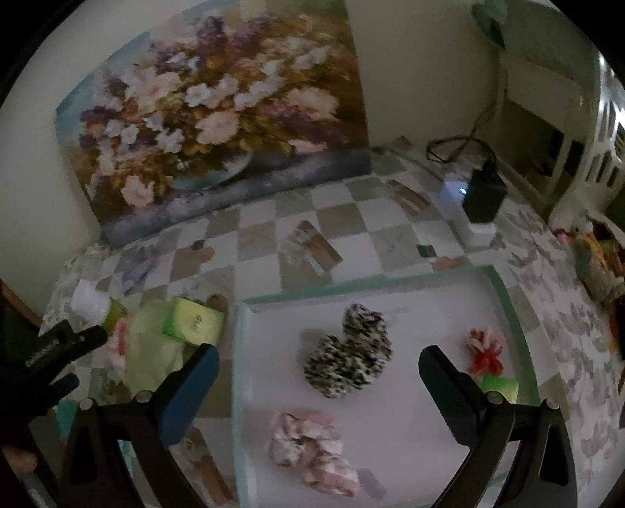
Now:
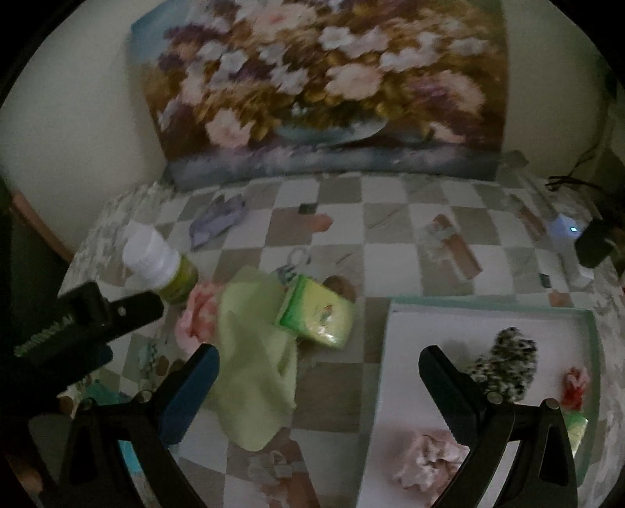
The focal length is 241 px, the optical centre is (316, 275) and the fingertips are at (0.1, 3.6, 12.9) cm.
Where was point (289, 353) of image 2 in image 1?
[176, 356]
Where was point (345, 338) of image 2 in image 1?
[215, 340]
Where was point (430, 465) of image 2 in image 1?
[293, 441]
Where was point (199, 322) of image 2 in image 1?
[123, 344]
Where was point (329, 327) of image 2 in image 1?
[201, 332]
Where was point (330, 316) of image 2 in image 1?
[199, 323]
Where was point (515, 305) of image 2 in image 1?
[373, 283]
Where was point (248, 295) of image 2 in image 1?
[149, 318]
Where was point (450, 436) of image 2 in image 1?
[318, 415]
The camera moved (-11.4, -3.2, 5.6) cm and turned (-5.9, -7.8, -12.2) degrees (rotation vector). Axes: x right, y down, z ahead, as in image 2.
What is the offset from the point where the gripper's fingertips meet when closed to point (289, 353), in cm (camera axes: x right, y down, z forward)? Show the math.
In image 1: (176, 356)
Lens distortion: too large to triangulate
Depth by eye ~ 19.4 cm
Right of the camera ~ -2.2 cm
Down from the camera ~ 6.5 cm
From the fingertips = (right, down, depth) - fingertips = (-2.2, 6.5, 19.4) - (0.1, 3.6, 12.9) = (-2.3, 2.9, 6.5) cm
Would the fingertips close on that exact spot? no
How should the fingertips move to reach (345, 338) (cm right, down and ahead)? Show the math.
In image 1: (215, 340)
Lens distortion: too large to triangulate
Depth by eye ~ 20.8 cm
Right of the camera ~ 2.5 cm
Down from the camera ~ 5.6 cm
From the fingertips = (right, down, depth) - fingertips = (2.5, 5.6, 20.8) - (0.1, 3.6, 12.9) = (2.4, 2.0, 7.9) cm
Would the fingertips close on that exact spot? no
